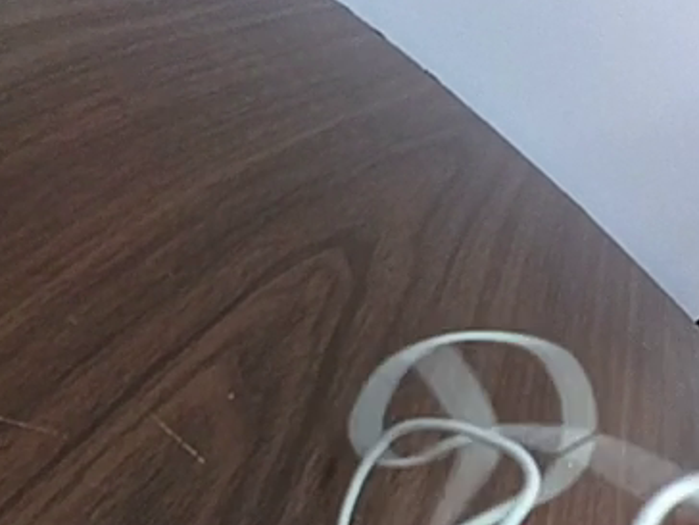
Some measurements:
the spot at pixel (550, 443) depth (cm): 21.0
the spot at pixel (173, 204)-to-spot at pixel (479, 60) depth gap (cm): 29.0
the spot at pixel (104, 147) depth (cm): 18.6
estimated depth of the spot at pixel (433, 224) (cm): 27.4
